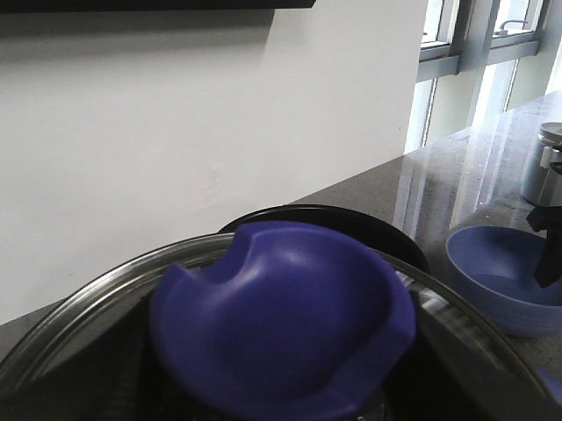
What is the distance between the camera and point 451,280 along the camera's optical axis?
0.468 m

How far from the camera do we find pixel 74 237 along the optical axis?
0.459m

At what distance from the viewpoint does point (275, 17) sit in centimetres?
53.5

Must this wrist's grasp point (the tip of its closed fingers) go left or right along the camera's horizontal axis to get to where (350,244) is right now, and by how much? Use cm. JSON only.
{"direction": "right", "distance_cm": 1.9}

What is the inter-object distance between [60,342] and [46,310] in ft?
1.463

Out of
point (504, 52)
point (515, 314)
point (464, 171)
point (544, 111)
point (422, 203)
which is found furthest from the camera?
point (504, 52)

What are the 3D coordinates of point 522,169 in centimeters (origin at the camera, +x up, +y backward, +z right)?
(4.5, -84.0, 46.4)

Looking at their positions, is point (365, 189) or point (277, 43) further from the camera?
point (365, 189)

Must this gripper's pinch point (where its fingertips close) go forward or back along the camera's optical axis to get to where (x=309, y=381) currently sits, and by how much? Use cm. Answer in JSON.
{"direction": "back", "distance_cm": 2.0}

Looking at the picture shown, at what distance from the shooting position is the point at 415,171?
0.818 metres

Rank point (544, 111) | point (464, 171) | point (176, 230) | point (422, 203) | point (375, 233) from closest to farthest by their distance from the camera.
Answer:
point (375, 233)
point (176, 230)
point (422, 203)
point (464, 171)
point (544, 111)

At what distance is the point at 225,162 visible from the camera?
56.4cm

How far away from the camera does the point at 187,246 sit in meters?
0.181

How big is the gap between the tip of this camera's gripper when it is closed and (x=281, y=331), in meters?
0.012

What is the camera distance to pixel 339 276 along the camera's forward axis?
4.44 inches

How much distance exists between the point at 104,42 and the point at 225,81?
0.148m

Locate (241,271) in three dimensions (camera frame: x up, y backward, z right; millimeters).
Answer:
(-20, -111, -10)

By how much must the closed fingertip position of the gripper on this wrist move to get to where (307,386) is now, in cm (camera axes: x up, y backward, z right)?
(-0.9, 2.1, 0.6)

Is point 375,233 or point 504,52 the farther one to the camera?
point 504,52

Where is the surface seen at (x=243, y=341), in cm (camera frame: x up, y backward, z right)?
(-3.4, -10.1, -0.9)

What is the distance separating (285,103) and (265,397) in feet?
1.759

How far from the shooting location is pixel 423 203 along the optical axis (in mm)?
710

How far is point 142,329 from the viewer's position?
99 mm

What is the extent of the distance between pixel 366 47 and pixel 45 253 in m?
0.525

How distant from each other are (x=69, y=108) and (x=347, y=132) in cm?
44.4

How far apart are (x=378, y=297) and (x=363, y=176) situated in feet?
2.300
